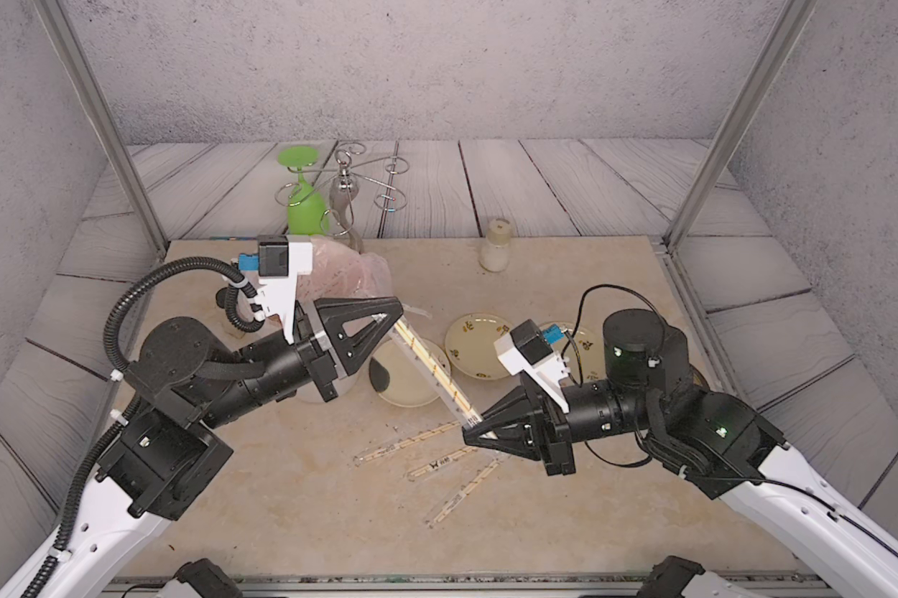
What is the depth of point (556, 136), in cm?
107.4
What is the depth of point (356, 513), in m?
0.854
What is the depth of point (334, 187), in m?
0.947
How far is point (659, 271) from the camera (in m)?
1.185
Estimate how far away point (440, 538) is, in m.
0.826
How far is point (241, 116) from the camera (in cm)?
104.1
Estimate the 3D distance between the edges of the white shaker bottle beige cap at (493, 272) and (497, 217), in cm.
13.1
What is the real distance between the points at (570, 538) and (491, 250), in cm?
55.7
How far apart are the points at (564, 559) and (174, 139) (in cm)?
101.1
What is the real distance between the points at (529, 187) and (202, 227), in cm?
74.1
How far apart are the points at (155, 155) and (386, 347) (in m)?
0.608
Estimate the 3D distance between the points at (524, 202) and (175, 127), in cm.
73.9
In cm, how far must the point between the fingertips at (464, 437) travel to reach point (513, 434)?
5.5
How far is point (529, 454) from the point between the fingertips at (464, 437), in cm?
6.8
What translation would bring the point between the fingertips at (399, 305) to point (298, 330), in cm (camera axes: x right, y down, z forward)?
-8.8, 2.0, -4.8
